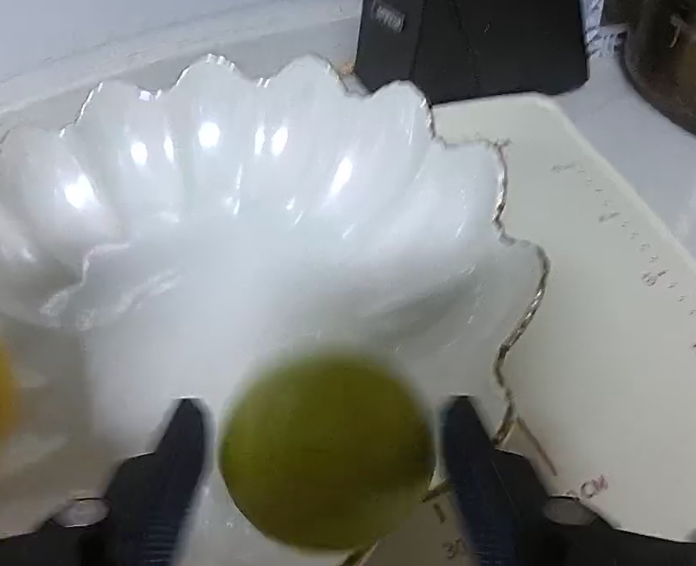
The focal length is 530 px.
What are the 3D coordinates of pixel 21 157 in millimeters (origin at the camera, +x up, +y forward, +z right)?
(70, 254, -183)

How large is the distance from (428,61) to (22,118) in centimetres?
30.4

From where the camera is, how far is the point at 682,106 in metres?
0.34

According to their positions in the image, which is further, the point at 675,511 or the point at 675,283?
the point at 675,283

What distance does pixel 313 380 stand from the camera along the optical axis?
0.10 meters

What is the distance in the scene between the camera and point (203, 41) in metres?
0.37

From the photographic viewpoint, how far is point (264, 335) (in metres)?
0.24

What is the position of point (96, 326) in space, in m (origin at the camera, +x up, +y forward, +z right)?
(-0.022, 0.245, -0.125)

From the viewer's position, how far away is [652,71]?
1.177ft

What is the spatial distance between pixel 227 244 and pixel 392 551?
0.17 m

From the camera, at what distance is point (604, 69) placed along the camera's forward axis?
41.7 centimetres

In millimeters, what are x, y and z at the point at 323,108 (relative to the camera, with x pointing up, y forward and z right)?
(93, 274, -13)

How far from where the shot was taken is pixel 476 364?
17.2 cm

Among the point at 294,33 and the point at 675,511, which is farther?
the point at 294,33

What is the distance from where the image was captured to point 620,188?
30.7 cm

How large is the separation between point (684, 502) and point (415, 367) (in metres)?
0.13

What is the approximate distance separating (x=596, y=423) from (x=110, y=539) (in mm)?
203

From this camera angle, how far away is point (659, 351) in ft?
0.75

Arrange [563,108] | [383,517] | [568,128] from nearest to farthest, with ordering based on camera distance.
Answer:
1. [383,517]
2. [568,128]
3. [563,108]

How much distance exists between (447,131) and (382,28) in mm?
85

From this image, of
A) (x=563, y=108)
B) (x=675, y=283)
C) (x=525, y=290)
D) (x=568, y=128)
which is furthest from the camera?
(x=563, y=108)

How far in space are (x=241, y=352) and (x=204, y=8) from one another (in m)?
0.28

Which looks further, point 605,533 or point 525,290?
point 525,290
